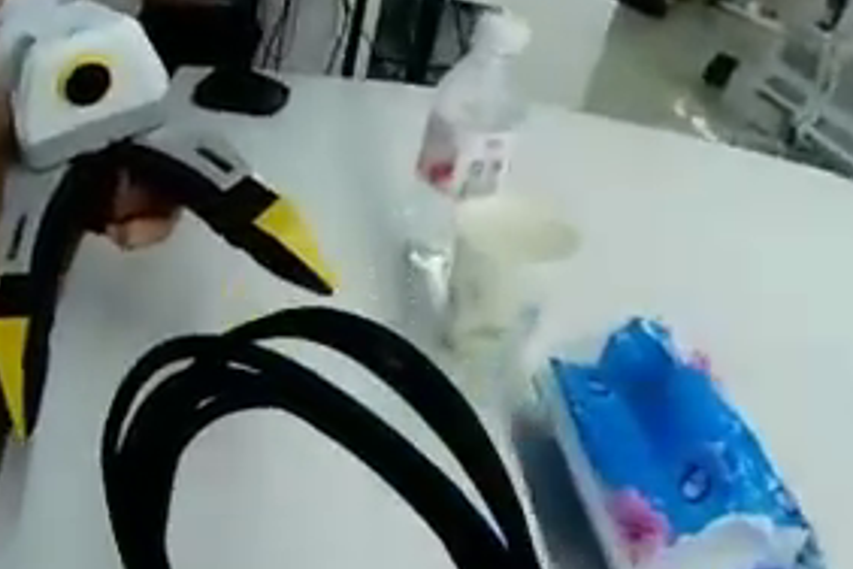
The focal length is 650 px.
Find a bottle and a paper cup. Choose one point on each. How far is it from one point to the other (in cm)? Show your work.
Bottle: pixel (479, 107), depth ≈ 36.7 cm
Paper cup: pixel (527, 237), depth ≈ 37.2 cm
Gap across the image ≈ 8.4 cm
Depth gap = 37.2 − 36.7 = 0.5 cm
Distance = √(gap across the image² + depth gap²) = √(8.4² + 0.5²) = 8.4 cm
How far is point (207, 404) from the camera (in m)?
0.115
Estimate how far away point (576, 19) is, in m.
2.036
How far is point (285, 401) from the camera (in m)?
0.113
